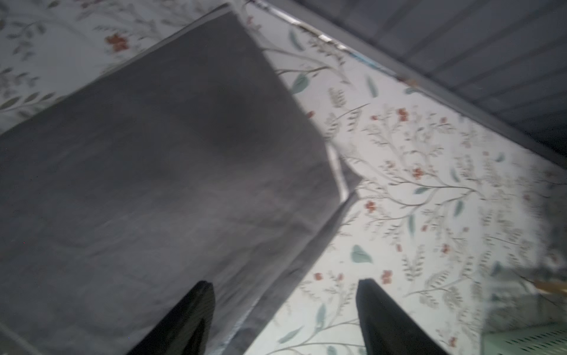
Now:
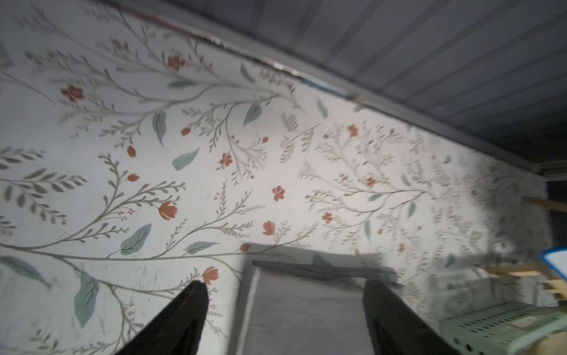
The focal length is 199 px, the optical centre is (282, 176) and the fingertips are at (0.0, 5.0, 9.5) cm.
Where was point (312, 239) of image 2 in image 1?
[352, 228]
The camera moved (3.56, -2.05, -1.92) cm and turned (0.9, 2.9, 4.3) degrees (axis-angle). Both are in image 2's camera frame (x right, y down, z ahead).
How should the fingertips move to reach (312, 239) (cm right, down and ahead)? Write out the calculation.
Match in image 1: (352, 228)
Lens distortion: small
Corrected for the turn = (352, 228) rotated by (-0.9, -2.9, -4.3) degrees = (345, 225)
Disparity in x = 345 - 312 = 33 px
Pixels from centre = 345 - 282 = 63 px
Depth = (focal length * move right - pixels from centre * move ahead) / disparity = (199 * 3.56 - 63 * (-1.92)) / 33 = (708.44 - (-120.96)) / 33 = 829.4 / 33 = 25.1 cm
Right of the camera: about 3.7 cm
Down from the camera: about 7.4 cm
From the fingertips = (right, down, depth) - fingertips = (3.7, 7.4, 25.1) - (0.0, 5.0, 9.5) = (3.7, 2.4, 15.6) cm
Would closing now pinch that exact spot? no
